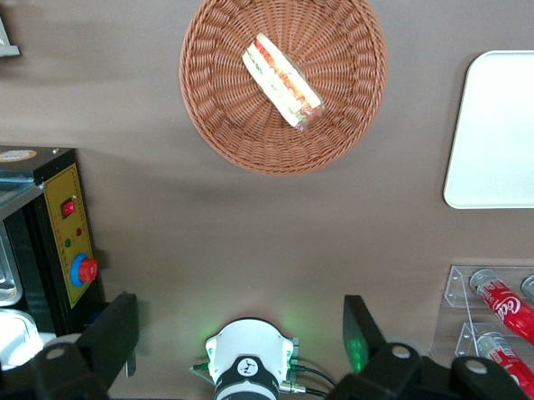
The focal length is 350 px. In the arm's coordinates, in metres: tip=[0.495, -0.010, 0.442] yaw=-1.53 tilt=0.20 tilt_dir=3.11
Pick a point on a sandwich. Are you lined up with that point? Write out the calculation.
Sandwich: pixel (283, 80)
Going straight down, the gripper lands at: (263, 126)
Error right in the picture ≈ 0.029 m
Error up in the picture ≈ 0.076 m
Picture right, in the arm's axes = (cos(yaw), sin(yaw)) = (cos(-1.53), sin(-1.53)) = (0.041, -0.999)
Picture up, in the arm's axes = (-sin(yaw), cos(yaw)) = (0.999, 0.041)
Move = error right · picture right + error up · picture up = 0.029 · (0.041, -0.999) + 0.076 · (0.999, 0.041) = (0.077, -0.026) m
Goal = tip + move = (0.495, -0.010) + (0.077, -0.026) = (0.572, -0.036) m
Distance to move = √(0.077² + (-0.026)²) = 0.081 m
Lined up (within 0.02 m)? 0.081 ≥ 0.02, so no
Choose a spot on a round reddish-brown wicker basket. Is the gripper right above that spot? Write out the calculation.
Round reddish-brown wicker basket: pixel (222, 121)
Going straight down, the gripper lands at: (263, 126)
Error right in the picture ≈ -0.065 m
Error up in the picture ≈ 0.011 m
Picture right, in the arm's axes = (cos(yaw), sin(yaw)) = (cos(-1.53), sin(-1.53)) = (0.041, -0.999)
Picture up, in the arm's axes = (-sin(yaw), cos(yaw)) = (0.999, 0.041)
Move = error right · picture right + error up · picture up = -0.065 · (0.041, -0.999) + 0.011 · (0.999, 0.041) = (0.008, 0.065) m
Goal = tip + move = (0.495, -0.010) + (0.008, 0.065) = (0.503, 0.055) m
Distance to move = √(0.008² + 0.065²) = 0.065 m
Lined up (within 0.02 m)? 0.065 ≥ 0.02, so no
